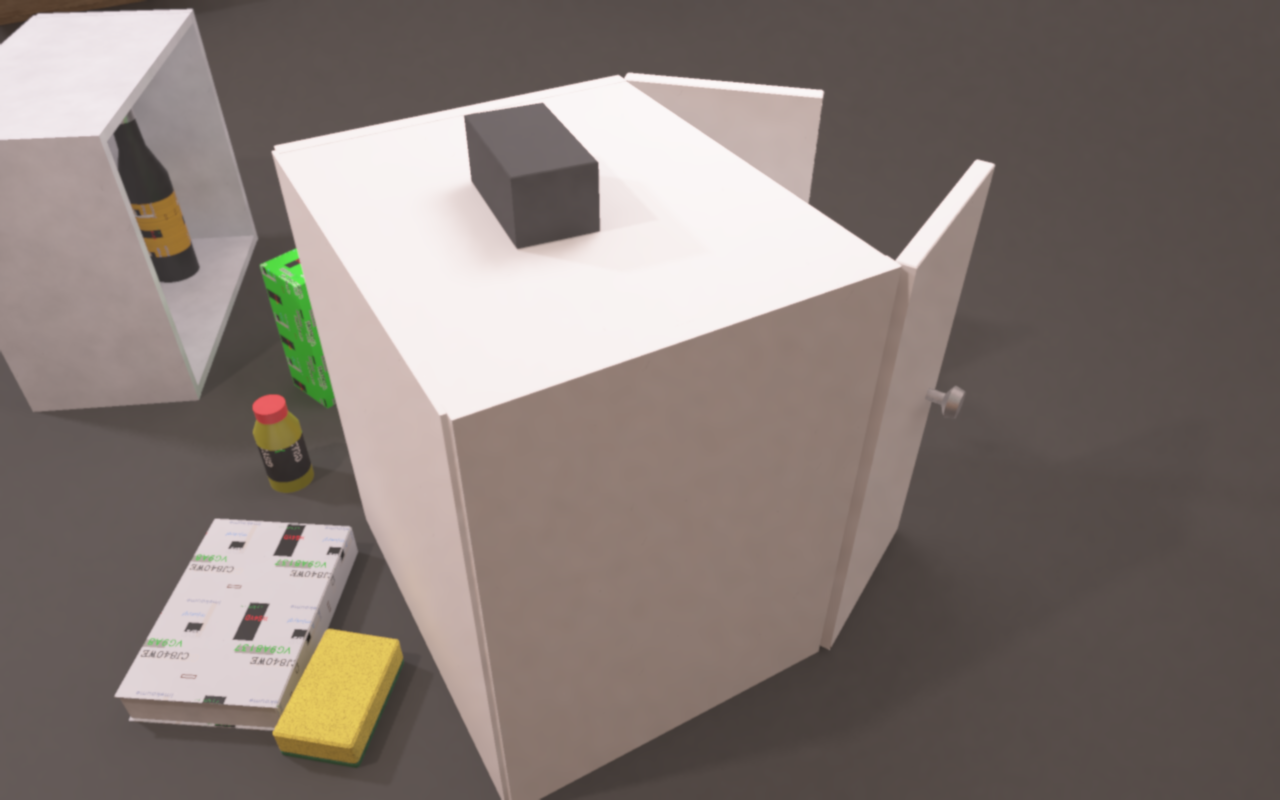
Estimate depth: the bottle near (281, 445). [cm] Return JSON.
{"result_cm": 92.8}

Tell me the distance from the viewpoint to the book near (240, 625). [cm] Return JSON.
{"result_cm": 79.7}

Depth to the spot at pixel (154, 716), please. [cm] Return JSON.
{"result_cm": 76.3}

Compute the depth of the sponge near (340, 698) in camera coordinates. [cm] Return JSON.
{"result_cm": 74.8}

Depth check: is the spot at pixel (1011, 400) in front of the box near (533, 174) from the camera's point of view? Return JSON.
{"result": false}

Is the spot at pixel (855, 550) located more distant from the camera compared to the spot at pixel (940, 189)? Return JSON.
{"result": false}

